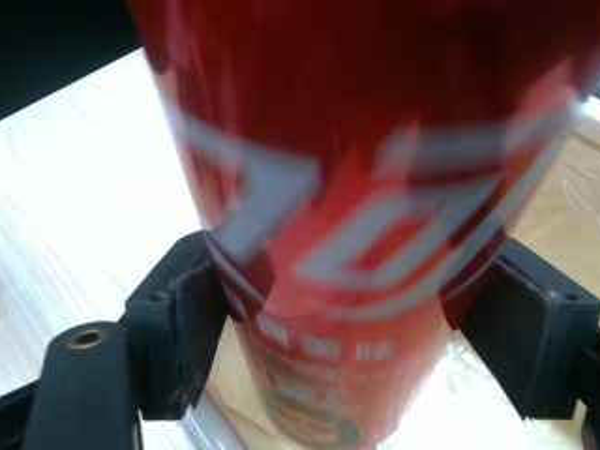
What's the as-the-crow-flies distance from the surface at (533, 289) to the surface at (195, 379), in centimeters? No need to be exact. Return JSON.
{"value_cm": 6}
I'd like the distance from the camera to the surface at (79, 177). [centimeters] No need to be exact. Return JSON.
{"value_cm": 33}
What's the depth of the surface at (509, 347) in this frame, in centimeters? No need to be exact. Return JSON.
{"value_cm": 8}
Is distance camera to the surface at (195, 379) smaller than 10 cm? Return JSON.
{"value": true}
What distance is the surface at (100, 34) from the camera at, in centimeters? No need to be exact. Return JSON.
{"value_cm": 90}
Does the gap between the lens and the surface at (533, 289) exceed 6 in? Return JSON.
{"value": false}
